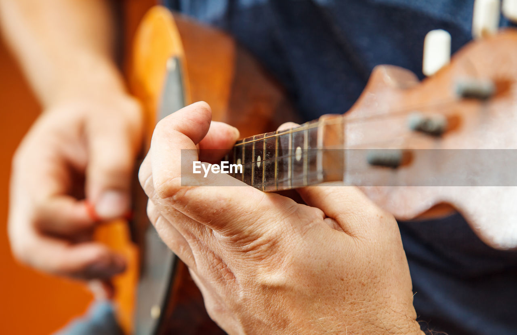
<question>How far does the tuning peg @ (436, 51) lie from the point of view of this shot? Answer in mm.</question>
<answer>about 214 mm</answer>
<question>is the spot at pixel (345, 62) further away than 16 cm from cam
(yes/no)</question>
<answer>yes</answer>
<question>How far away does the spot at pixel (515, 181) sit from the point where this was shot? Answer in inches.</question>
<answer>about 7 in</answer>
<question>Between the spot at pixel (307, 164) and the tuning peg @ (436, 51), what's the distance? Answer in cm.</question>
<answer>about 10 cm</answer>
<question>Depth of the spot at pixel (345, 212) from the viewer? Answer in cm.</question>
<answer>about 16 cm</answer>
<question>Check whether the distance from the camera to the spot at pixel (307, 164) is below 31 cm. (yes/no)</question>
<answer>yes</answer>
